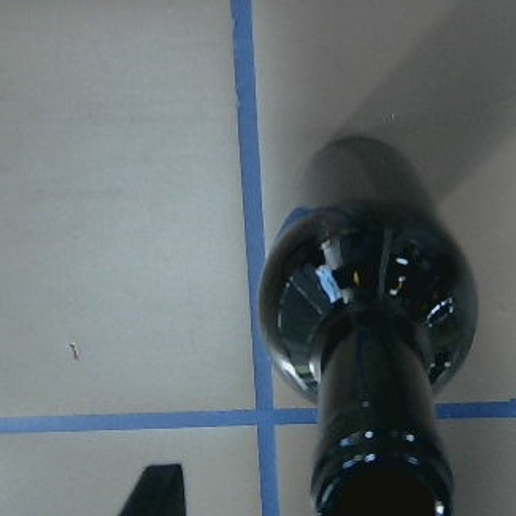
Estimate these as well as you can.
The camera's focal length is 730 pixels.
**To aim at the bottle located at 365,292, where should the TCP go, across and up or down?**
Slide 0.7cm to the left and 2.8cm up.

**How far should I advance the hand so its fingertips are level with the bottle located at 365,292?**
That'd be 6.1cm.

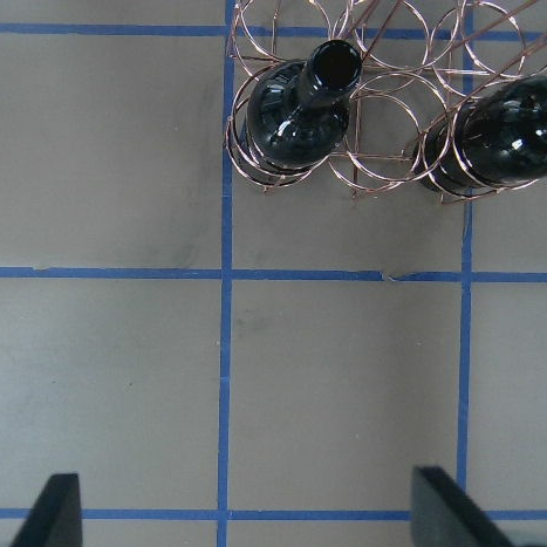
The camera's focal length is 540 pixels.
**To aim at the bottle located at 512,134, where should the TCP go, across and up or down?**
Slide 20.1cm to the right and 14.0cm up.

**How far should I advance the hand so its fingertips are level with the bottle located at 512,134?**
That'd be 22.4cm.

